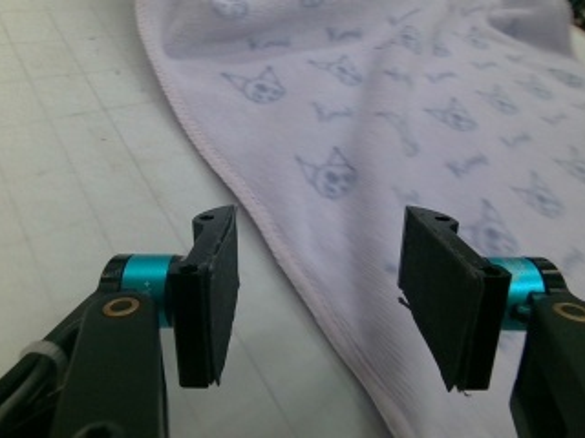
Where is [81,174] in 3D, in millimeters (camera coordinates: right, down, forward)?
(-71, -15, 131)

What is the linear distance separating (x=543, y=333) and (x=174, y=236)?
0.101m

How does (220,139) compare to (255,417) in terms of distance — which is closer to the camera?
(255,417)

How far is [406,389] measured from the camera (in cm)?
12.0

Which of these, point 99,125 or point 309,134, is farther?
point 309,134

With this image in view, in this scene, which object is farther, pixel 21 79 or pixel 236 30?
pixel 236 30

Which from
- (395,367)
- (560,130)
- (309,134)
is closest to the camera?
(395,367)

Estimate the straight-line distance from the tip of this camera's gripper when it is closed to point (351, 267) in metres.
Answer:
0.032

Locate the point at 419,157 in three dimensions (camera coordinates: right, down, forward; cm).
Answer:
(6.0, -2.9, 19.1)

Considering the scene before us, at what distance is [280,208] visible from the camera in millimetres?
148

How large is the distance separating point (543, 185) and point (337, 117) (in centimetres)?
11.7

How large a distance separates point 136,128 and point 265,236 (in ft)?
0.217

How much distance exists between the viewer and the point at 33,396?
5.6cm

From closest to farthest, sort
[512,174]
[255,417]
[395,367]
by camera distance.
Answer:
[255,417] → [395,367] → [512,174]

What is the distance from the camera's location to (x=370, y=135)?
18.6 cm

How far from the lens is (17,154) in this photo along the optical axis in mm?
128

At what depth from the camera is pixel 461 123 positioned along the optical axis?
22.2 cm

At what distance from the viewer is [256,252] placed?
0.436 feet

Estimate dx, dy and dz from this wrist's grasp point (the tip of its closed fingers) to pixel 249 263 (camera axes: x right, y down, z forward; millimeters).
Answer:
(-21, 7, 16)

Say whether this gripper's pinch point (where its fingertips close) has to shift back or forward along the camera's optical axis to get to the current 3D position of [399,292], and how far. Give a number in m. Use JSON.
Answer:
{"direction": "forward", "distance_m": 0.026}

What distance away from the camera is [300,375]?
11.3 centimetres

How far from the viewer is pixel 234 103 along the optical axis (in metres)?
0.176

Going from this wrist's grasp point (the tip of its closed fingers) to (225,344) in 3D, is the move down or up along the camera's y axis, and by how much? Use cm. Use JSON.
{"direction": "down", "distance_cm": 1.8}

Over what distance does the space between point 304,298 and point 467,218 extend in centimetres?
9.0

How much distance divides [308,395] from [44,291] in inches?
3.04

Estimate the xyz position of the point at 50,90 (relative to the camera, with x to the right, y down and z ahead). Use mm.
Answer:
(-93, -50, 149)

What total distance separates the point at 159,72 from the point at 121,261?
4.78 inches
